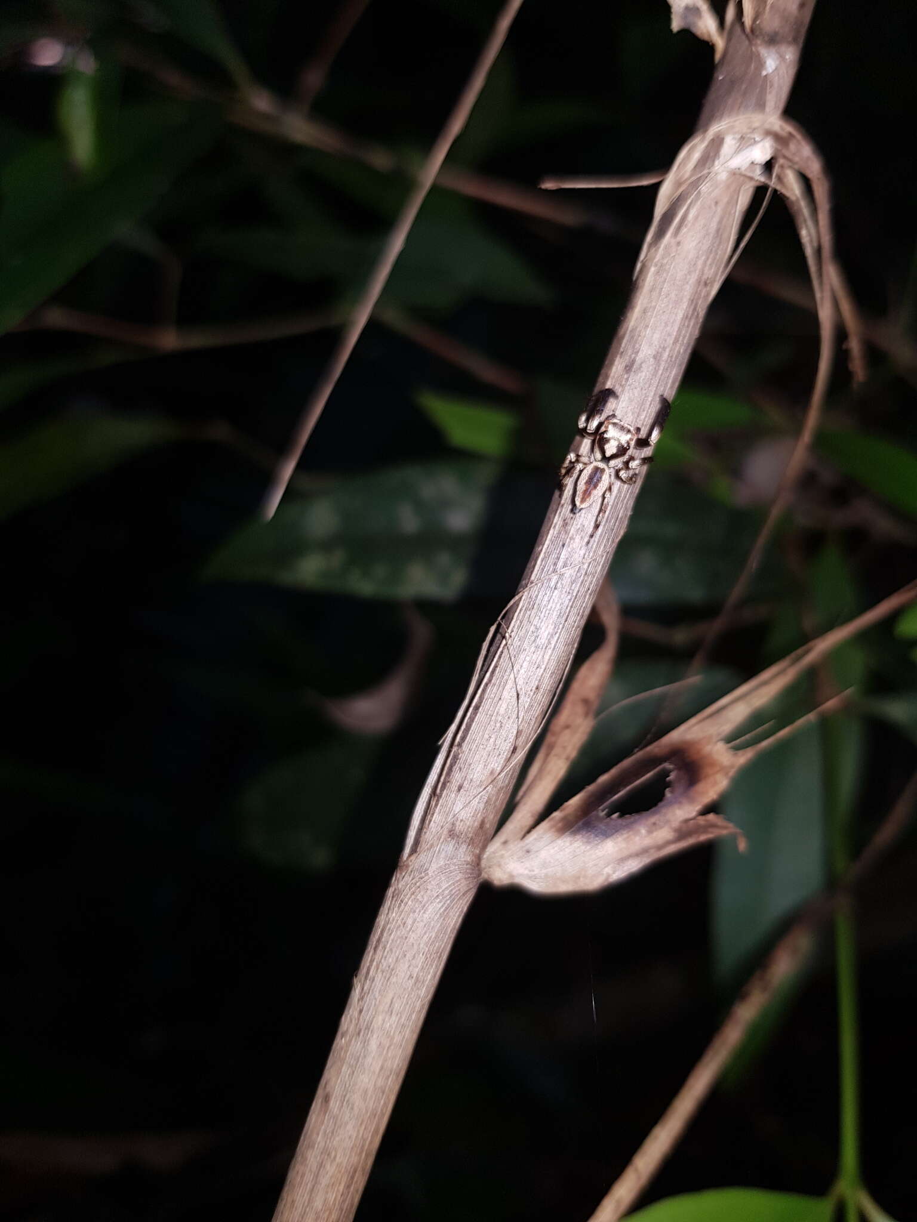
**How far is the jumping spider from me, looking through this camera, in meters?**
In this image, the depth of the jumping spider is roughly 0.070 metres.

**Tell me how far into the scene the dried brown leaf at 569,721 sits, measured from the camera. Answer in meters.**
The picture puts the dried brown leaf at 569,721 at a depth of 0.073 metres.

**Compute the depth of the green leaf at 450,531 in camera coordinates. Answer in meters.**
The camera's distance to the green leaf at 450,531 comes out to 0.134 metres.

